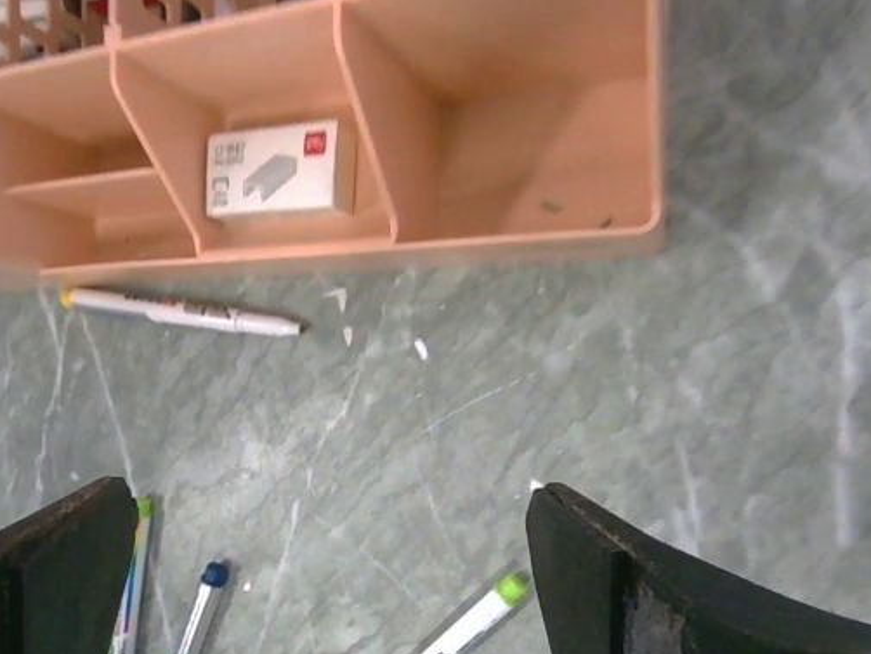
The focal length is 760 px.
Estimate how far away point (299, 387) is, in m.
0.317
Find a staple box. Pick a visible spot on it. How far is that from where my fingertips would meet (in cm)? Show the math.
Where the fingertips would meet: at (329, 504), depth ≈ 14.9 cm
Staple box: at (281, 169), depth ≈ 26.8 cm
Forward = object depth − fingertip depth = 26.8 − 14.9 = 11.9 cm
Right of the fingertips ≈ -2.2 cm
Down from the fingertips ≈ -10.4 cm
Total distance = √(forward² + right² + down²) = √(11.9² + (-2.2)² + (-10.4)²) = 16.0 cm
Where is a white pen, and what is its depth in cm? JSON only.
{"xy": [163, 309], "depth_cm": 33.2}
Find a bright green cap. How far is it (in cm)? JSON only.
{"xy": [510, 587], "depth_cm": 27.2}
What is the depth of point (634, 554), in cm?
10.0
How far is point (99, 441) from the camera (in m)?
0.362
